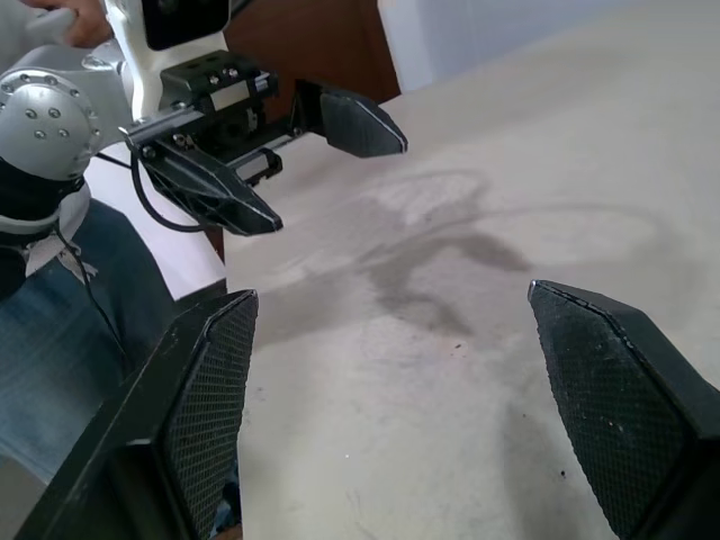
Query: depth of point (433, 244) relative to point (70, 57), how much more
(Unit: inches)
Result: about 5 inches
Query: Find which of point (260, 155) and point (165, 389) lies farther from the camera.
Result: point (260, 155)
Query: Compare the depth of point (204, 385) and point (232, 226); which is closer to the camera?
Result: point (204, 385)
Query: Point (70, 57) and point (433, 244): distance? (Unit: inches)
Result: about 11 inches
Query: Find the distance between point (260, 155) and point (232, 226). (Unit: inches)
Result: about 2 inches
